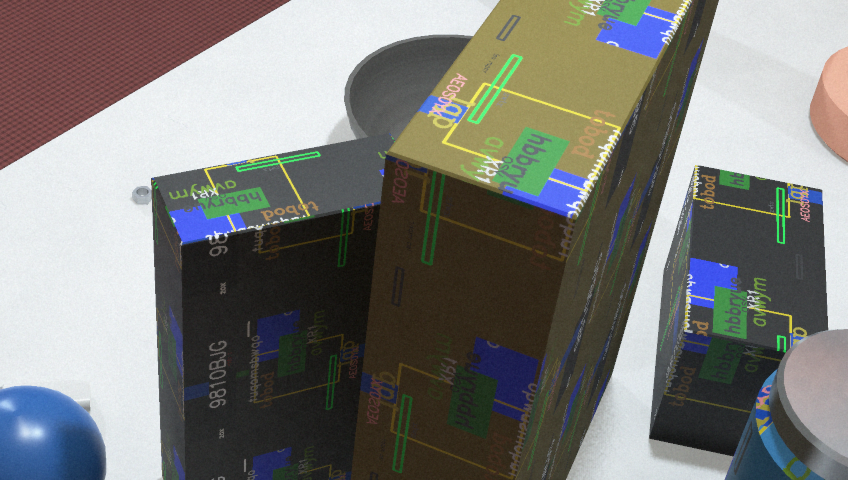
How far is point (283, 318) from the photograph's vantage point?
1.736 ft

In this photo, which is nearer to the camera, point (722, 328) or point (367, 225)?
point (367, 225)

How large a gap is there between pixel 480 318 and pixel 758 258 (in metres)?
0.292

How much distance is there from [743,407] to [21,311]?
0.353m

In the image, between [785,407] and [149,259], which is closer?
[785,407]

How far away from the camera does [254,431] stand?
56.7cm

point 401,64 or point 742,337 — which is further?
point 401,64

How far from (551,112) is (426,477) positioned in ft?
0.439

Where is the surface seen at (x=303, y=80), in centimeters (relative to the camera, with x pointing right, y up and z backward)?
(-7.4, 9.8, -85.7)

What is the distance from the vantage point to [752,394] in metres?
0.637

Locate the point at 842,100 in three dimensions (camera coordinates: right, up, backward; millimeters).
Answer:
(253, 84, -841)

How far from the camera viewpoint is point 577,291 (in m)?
0.430

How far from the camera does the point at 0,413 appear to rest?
55.8cm

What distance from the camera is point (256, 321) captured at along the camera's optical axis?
524mm

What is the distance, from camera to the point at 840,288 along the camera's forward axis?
2.511ft

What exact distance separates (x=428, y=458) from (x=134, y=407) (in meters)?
0.241

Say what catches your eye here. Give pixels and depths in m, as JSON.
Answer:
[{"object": "nut", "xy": [142, 191], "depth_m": 0.762}]

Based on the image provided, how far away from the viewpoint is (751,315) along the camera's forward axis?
63.1 centimetres
